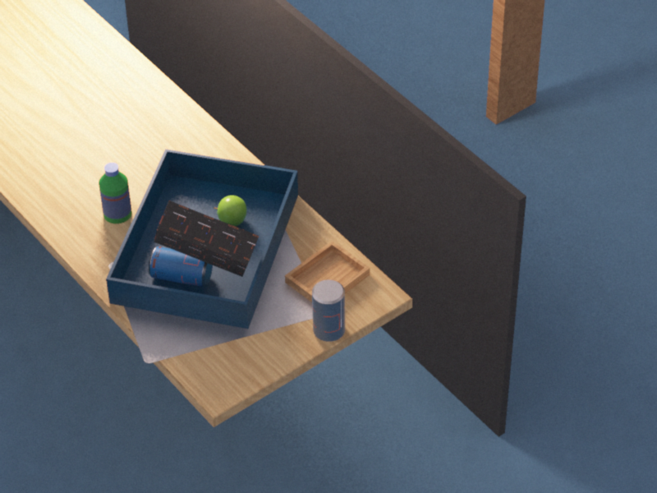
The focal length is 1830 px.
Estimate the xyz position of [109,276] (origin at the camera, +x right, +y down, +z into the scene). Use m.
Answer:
(-0.449, 0.061, 3.751)

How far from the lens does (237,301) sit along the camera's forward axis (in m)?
3.698

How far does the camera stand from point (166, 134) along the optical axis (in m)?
4.157

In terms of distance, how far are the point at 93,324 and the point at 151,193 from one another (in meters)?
0.819

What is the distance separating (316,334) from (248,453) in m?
0.752

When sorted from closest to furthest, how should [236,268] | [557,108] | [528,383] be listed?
[236,268], [528,383], [557,108]

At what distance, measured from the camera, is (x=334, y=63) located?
4.200 m

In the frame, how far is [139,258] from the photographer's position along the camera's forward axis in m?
3.885

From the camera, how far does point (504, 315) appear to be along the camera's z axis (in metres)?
4.100

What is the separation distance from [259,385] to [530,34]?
1.753m

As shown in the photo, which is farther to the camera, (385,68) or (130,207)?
(385,68)

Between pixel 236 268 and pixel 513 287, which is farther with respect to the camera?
pixel 513 287

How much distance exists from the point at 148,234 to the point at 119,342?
0.756 m

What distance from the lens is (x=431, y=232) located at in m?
4.199

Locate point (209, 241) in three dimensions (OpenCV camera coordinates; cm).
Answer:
(-24.1, -1.1, 372.1)

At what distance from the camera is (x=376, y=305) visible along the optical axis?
378.8 centimetres

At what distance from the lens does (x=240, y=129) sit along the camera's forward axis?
15.697 ft

